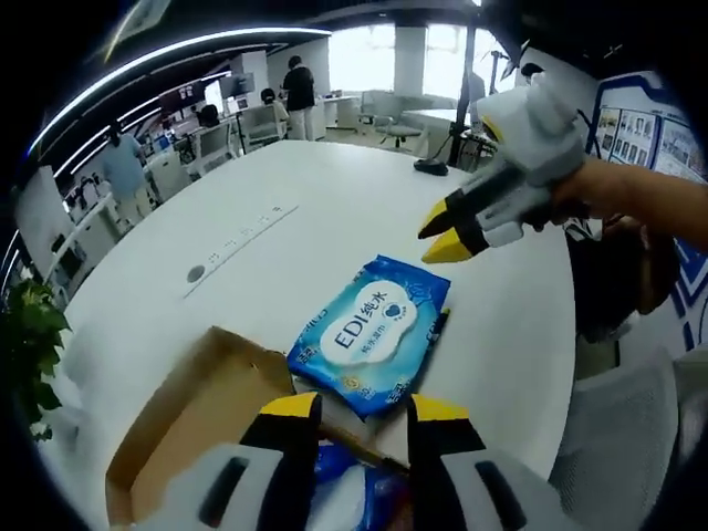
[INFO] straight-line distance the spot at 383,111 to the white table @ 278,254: 3842 millimetres
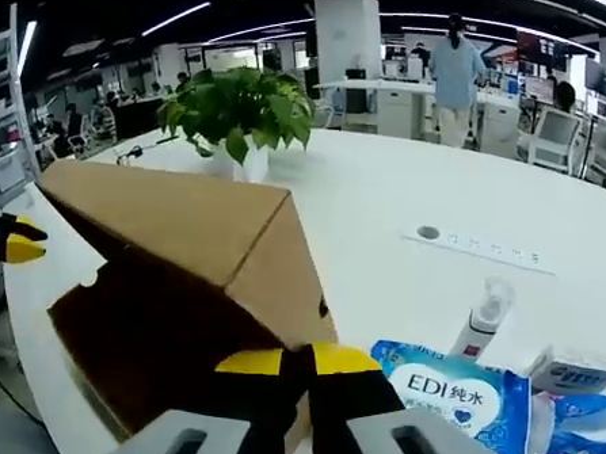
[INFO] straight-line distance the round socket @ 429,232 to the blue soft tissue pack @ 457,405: 335 millimetres
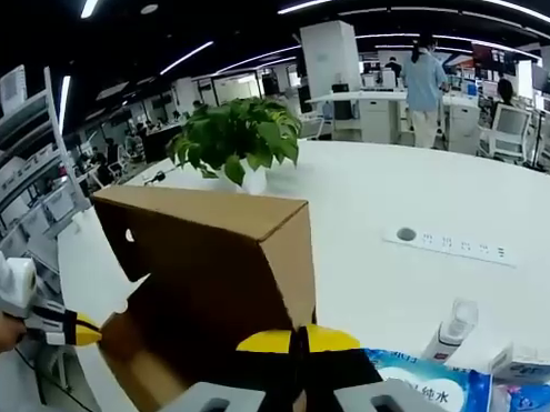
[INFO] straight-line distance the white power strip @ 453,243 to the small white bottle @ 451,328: 274 millimetres
